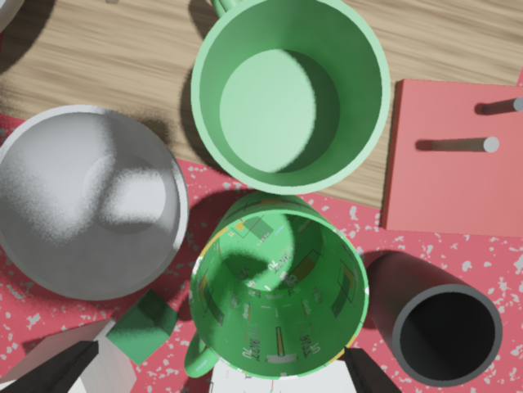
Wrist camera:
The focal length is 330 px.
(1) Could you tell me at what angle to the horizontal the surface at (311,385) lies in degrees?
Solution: About 52 degrees
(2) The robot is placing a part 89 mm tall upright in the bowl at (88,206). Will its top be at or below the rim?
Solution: No
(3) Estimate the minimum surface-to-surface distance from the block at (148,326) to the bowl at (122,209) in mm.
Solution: About 22 mm
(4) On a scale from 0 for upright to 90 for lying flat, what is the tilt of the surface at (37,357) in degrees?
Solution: About 0 degrees
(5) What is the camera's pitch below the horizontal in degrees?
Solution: About 82 degrees
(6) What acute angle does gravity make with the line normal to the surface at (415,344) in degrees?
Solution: About 87 degrees
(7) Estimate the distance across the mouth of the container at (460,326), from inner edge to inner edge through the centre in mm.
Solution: About 55 mm
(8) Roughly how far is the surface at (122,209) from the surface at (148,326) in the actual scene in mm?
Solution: About 86 mm
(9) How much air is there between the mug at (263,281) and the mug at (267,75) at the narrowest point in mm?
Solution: About 5 mm
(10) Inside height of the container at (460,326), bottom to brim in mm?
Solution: About 69 mm
